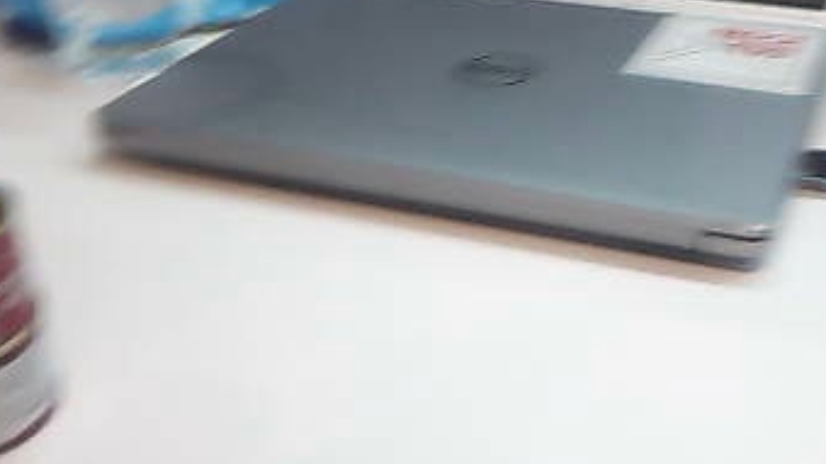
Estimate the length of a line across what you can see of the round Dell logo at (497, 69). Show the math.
True size ≈ 4.1 cm
Opposite edges: (455, 69), (535, 69)
Apparent size = 535 - 455 = 80 px
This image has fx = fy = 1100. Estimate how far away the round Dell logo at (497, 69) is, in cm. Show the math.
Distance from the camera = focal length · true size / apparent size = 1100 · 4.1 / 80 = 56.4 cm
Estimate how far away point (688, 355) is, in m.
0.396
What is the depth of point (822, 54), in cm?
58.2
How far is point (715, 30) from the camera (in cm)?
61.4
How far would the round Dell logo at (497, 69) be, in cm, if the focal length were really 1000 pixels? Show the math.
Distance from the camera = focal length · true size / apparent size = 1000 · 4.1 / 80 = 51.2 cm
